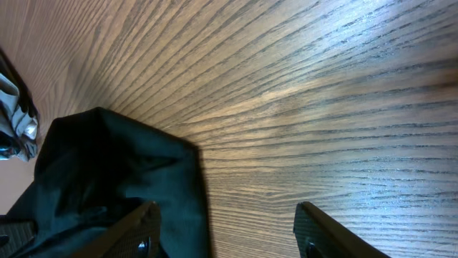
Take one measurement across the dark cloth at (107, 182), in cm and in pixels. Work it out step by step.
Actual span ~ 16.6 cm
Endpoints: (33, 182), (203, 182)
Span in pixels = 203 - 33 = 170 px
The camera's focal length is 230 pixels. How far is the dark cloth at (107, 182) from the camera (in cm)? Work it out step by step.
Distance from the camera = focal length * actual span / span in pixels = 230 * 16.6 / 170 = 22.5 cm
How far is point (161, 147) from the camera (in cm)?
22.0
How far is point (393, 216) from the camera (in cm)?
13.0
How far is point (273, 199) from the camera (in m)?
0.18
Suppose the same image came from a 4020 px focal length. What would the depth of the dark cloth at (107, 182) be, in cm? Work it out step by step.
Distance from the camera = focal length * actual span / span in pixels = 4020 * 16.6 / 170 = 392.5 cm
